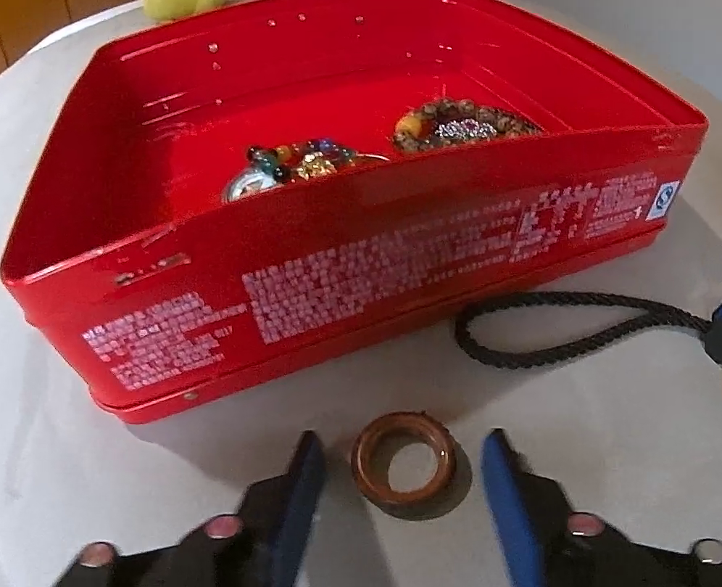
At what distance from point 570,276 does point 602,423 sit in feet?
0.21

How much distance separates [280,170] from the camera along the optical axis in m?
0.17

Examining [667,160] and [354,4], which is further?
[354,4]

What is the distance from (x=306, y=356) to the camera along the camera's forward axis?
0.440ft

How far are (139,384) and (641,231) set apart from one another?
19.6 centimetres

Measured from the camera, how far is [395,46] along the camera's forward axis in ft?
0.94

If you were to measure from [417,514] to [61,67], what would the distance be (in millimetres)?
641

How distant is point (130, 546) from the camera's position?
0.10 meters

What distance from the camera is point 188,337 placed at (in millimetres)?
109

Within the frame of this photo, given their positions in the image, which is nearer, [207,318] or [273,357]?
[207,318]

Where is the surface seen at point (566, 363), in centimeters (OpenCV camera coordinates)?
(6.8, 2.3, 13.5)

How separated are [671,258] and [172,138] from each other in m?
0.28

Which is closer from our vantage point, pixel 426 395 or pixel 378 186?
pixel 378 186

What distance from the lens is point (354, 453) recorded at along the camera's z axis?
113 mm

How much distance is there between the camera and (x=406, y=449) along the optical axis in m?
0.12

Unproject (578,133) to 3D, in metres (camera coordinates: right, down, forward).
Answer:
(0.060, -0.047, 0.109)

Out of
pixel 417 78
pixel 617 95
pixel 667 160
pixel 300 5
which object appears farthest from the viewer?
pixel 417 78

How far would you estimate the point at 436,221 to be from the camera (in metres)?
0.11

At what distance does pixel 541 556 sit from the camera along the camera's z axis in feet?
0.21

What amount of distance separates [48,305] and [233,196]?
3.99 inches

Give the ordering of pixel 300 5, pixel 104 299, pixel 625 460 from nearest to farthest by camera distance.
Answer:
1. pixel 104 299
2. pixel 625 460
3. pixel 300 5

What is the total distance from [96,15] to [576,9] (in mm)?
1329

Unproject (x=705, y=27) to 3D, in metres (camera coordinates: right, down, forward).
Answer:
(0.794, -0.670, 0.682)
